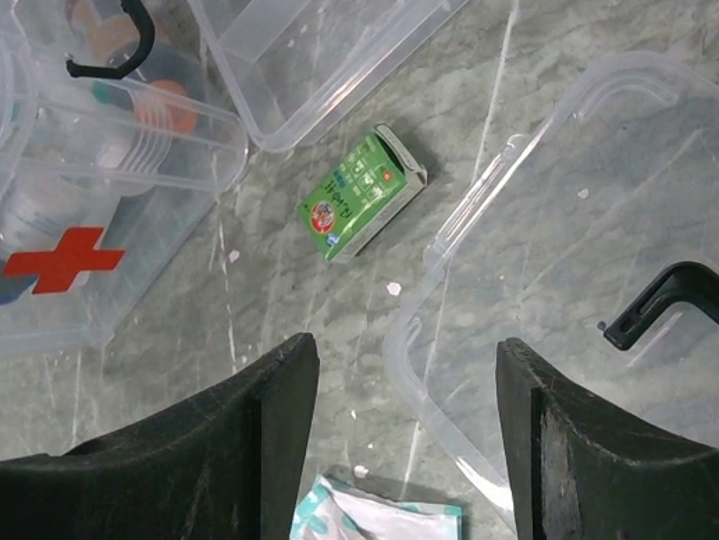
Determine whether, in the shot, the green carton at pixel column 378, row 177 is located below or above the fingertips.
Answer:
Above.
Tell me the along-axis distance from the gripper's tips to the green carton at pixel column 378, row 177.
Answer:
105 millimetres.
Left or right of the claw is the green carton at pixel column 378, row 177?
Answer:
Left.
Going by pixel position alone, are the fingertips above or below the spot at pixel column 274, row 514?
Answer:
Above.
